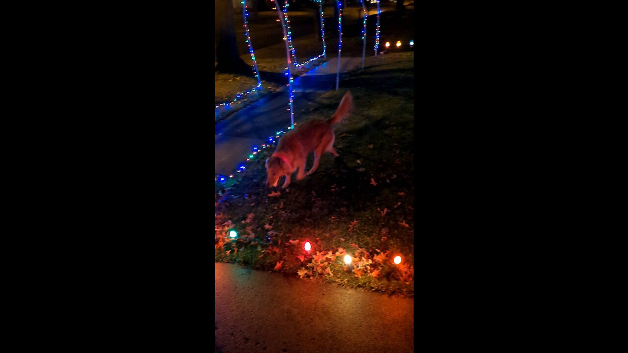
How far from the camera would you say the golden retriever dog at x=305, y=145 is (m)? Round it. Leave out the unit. 4.41
